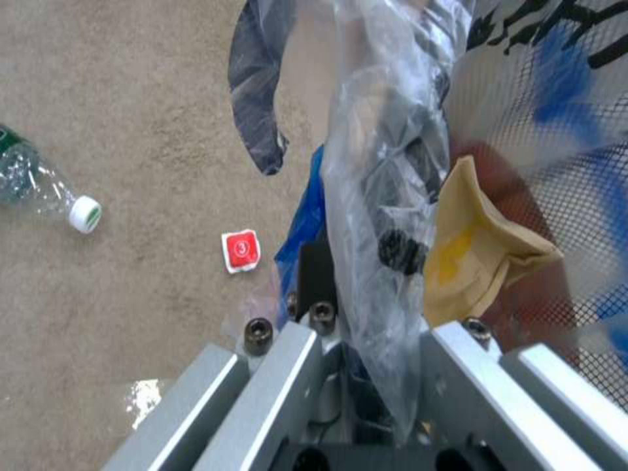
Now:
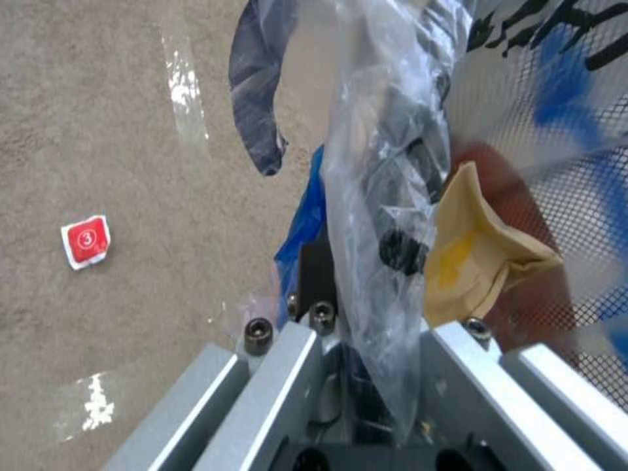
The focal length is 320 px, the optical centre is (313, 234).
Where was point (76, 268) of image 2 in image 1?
[230, 272]
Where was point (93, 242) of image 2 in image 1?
[247, 252]
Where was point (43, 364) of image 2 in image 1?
[200, 349]
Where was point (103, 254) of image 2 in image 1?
[254, 264]
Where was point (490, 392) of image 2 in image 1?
on the gripper
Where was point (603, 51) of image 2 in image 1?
moved
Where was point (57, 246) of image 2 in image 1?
[217, 249]
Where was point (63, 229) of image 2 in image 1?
[223, 236]
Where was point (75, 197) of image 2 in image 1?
[233, 211]
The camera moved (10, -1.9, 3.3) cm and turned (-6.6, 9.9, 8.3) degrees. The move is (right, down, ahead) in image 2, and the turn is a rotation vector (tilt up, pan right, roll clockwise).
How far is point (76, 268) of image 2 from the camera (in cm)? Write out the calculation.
Match in image 1: (230, 272)
Lens distortion: small, but non-square pixels can throw off triangulation
Depth by eye ≈ 37.1 cm
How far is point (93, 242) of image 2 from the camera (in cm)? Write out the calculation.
Match in image 1: (247, 252)
Lens distortion: small
Without the rotation = (247, 252) rotated by (6.6, -9.9, -8.3) degrees = (188, 229)
Shift in x = 188 - 93 = 95 px
Pixels from centre = 188 - 313 = -125 px
Depth = (focal length * move right - pixels from centre * move ahead) / shift = (320 * 10 - (-125) * 3.3) / 95 = (3200 - (-412.5)) / 95 = 3612.5 / 95 = 38.0 cm
